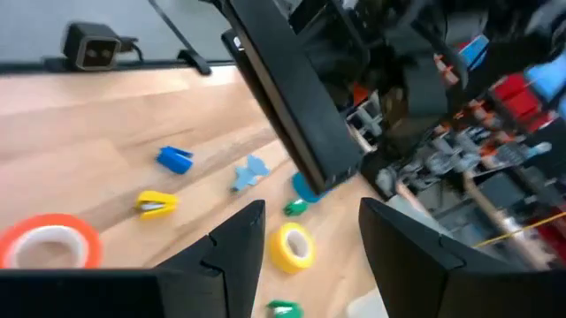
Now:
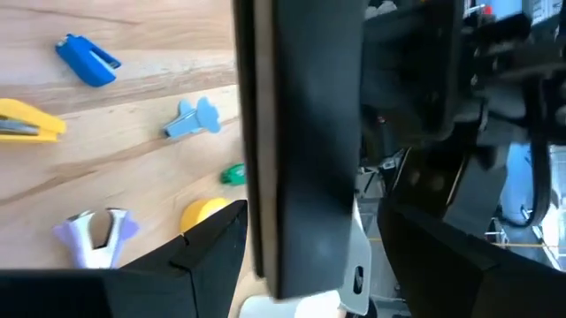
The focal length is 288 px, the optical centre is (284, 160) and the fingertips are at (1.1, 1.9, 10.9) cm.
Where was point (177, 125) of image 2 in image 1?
[239, 181]
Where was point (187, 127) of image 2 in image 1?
[246, 179]
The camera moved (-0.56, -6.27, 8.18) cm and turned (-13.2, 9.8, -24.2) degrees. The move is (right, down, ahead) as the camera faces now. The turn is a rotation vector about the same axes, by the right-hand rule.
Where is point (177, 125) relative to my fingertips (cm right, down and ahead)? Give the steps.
Same point in image 1: (239, 181)
Lens distortion: small
Without the rotation = (239, 181) rotated by (13.2, -9.8, 24.2) degrees = (196, 83)
Shift in y = 83 - 125 = -42 px
Pixels from centre = 83 - 160 = -77 px
Depth = (focal length * move down - pixels from centre * move ahead) / shift = (288 * (-6.27) - (-77) * 8.18) / (-42) = (-1805.76 - (-629.86)) / (-42) = -1175.9 / (-42) = 28.0 cm
Right of the camera = (x - centre x) * depth / focal length = (177 - 284) * 28.0 / 288 = -10.4 cm
Down from the camera = (y - centre y) * depth / focal length = (125 - 160) * 28.0 / 288 = -3.4 cm
From the fingertips = (right, down, depth) - fingertips = (-10.4, -3.4, 28.0) - (1.1, 1.9, 10.9) = (-11.5, -5.3, 17.1) cm
Would the fingertips close on that exact spot? no
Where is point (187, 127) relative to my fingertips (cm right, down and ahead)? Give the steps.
Same point in image 1: (246, 179)
Lens distortion: small
Without the rotation = (246, 179) rotated by (13.2, -9.8, 24.2) degrees = (204, 84)
Shift in y = 84 - 127 = -43 px
Pixels from centre = 84 - 160 = -76 px
Depth = (focal length * move down - pixels from centre * move ahead) / shift = (288 * (-6.27) - (-76) * 8.18) / (-43) = (-1805.76 - (-621.68)) / (-43) = -1184.08 / (-43) = 27.5 cm
Right of the camera = (x - centre x) * depth / focal length = (187 - 284) * 27.5 / 288 = -9.3 cm
Down from the camera = (y - centre y) * depth / focal length = (127 - 160) * 27.5 / 288 = -3.2 cm
From the fingertips = (right, down, depth) - fingertips = (-9.3, -3.2, 27.5) - (1.1, 1.9, 10.9) = (-10.4, -5.1, 16.6) cm
Would the fingertips close on that exact spot? no
